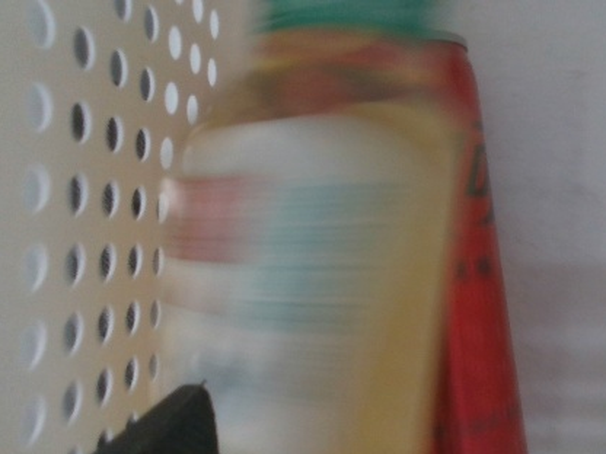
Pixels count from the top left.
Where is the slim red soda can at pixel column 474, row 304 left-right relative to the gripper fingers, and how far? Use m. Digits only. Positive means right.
0.020
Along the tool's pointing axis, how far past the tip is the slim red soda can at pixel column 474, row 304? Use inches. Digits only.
3.3
